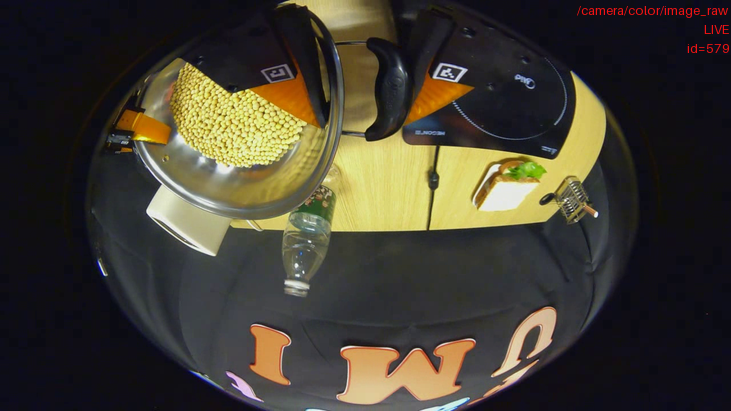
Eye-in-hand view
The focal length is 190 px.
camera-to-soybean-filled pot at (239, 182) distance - 7.6 inches
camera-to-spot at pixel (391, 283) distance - 16.0 inches
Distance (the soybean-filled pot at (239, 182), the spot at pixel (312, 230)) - 4.8 inches
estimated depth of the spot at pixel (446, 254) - 17.8 inches
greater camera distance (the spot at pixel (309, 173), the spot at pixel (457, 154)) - the spot at pixel (457, 154)
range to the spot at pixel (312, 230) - 8.4 inches
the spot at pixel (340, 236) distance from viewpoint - 19.8 inches
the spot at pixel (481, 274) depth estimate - 15.7 inches
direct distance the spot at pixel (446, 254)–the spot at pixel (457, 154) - 13.0 inches
